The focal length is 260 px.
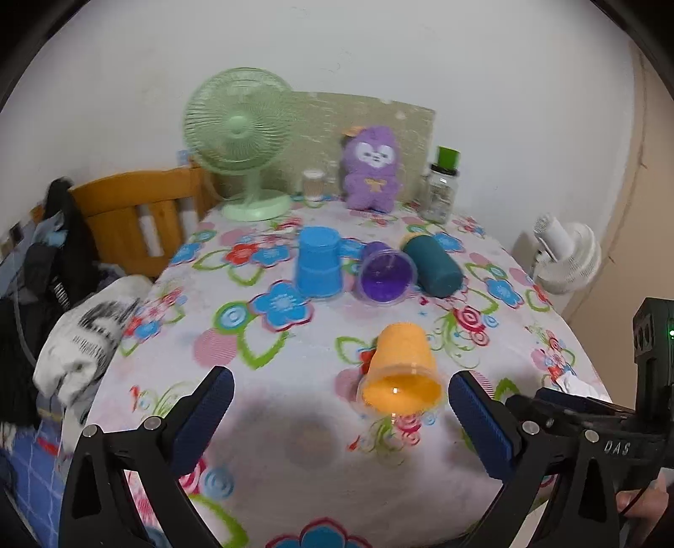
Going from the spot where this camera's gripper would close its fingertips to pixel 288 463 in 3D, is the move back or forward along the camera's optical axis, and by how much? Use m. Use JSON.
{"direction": "forward", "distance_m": 0.053}

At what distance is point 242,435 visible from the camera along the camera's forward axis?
0.20 m

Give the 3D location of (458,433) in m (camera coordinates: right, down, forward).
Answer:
(0.118, 0.137, 0.209)

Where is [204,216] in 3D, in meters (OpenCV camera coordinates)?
(-0.374, -0.215, 0.625)

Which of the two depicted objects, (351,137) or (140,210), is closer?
(351,137)

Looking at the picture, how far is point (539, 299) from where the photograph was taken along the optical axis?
0.39m

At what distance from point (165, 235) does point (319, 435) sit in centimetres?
75.0

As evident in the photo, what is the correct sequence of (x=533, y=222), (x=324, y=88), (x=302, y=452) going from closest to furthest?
1. (x=302, y=452)
2. (x=324, y=88)
3. (x=533, y=222)

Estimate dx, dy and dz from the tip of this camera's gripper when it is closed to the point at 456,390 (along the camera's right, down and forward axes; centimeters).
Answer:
(5.2, 0.8, -3.0)

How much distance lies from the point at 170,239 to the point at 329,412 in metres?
0.73

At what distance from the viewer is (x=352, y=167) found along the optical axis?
564 millimetres

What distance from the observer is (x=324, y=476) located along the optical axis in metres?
0.18

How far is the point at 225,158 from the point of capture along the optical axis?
0.40 meters

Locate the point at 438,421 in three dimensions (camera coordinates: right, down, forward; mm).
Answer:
(98, 126, 221)

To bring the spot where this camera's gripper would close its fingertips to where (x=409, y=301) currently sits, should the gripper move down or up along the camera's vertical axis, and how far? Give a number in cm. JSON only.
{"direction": "up", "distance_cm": 2.5}

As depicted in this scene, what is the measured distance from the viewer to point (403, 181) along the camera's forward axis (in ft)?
2.18

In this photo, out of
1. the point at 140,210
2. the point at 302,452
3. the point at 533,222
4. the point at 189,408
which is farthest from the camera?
the point at 533,222

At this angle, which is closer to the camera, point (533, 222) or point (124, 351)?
point (124, 351)

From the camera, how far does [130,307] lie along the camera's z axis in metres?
0.44

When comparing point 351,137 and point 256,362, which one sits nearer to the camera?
point 256,362

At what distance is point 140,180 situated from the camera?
0.52m

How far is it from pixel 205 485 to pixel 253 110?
20.61 inches

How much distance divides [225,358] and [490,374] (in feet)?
1.02

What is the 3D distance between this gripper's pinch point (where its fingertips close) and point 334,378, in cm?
13.5

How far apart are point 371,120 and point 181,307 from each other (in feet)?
1.97

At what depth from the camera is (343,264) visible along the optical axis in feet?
1.37

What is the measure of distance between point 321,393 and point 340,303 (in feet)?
0.44
